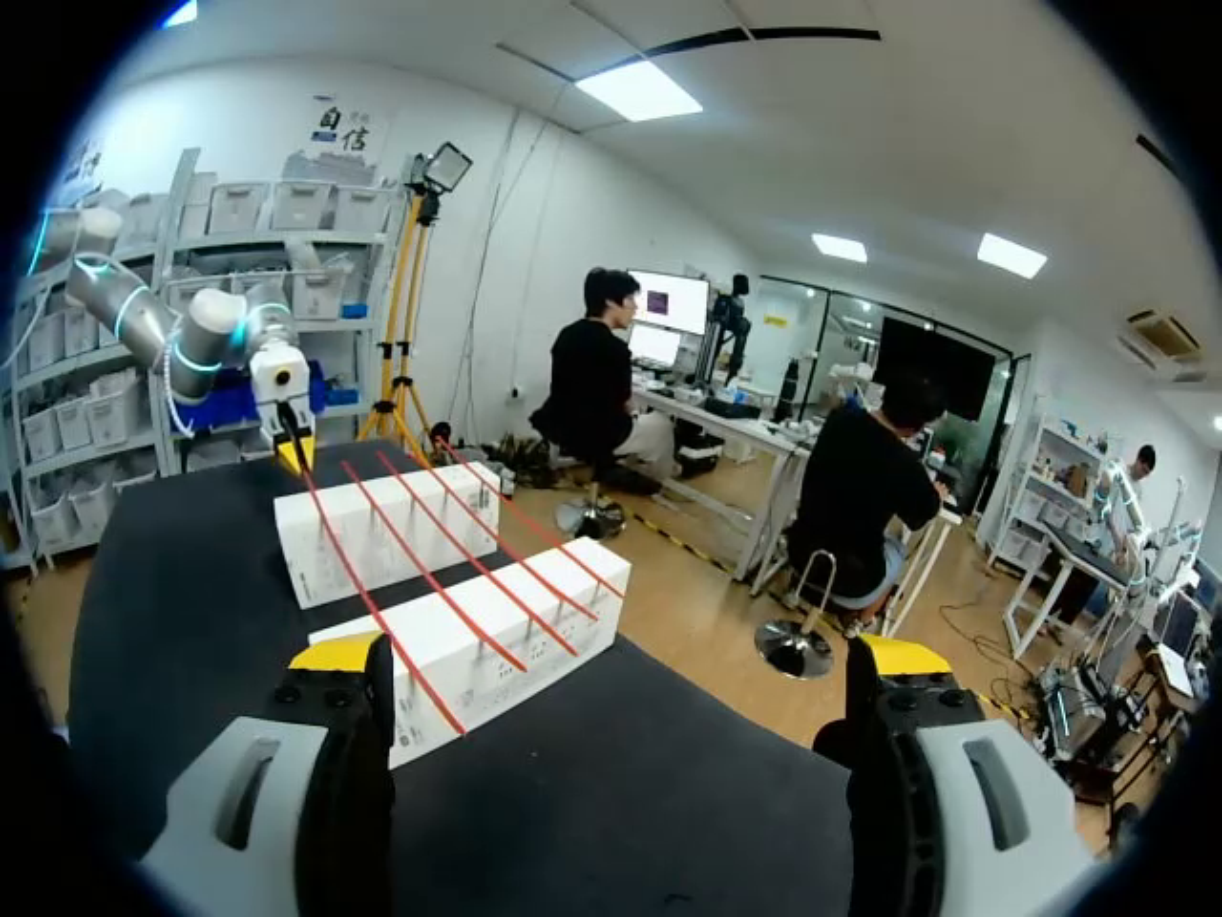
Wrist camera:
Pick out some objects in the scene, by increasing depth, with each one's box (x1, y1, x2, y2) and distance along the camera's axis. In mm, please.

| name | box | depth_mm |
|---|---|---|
| white box | [309, 539, 630, 770] | 252 |
| white box | [275, 464, 498, 609] | 327 |
| white storage bin | [334, 185, 393, 233] | 1294 |
| black screen | [874, 317, 995, 420] | 1369 |
| metal stool | [754, 550, 836, 680] | 1471 |
| white desk | [634, 390, 810, 581] | 1840 |
| computer monitor | [630, 269, 708, 334] | 2320 |
| computer monitor | [628, 321, 682, 367] | 2555 |

